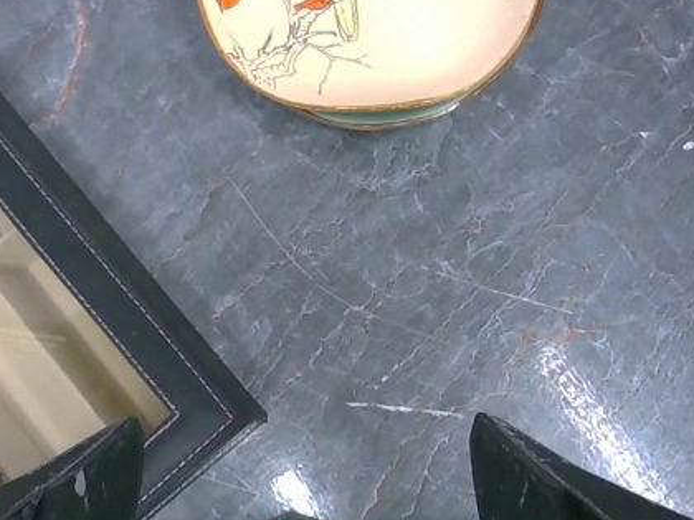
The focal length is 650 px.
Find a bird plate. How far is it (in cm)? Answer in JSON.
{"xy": [361, 40], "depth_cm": 37.7}
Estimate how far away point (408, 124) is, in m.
0.394
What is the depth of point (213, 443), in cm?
31.4
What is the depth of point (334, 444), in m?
0.386
